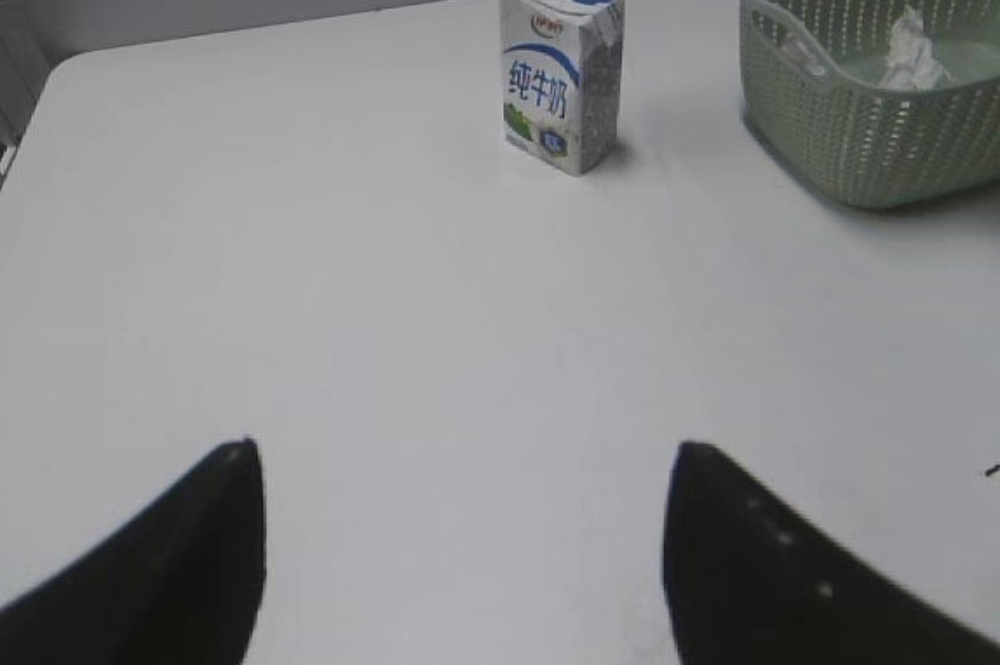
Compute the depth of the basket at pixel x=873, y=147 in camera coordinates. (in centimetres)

41.3cm

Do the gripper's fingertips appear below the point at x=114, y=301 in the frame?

yes

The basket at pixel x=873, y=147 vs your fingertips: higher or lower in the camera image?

higher

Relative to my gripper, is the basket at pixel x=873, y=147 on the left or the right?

right

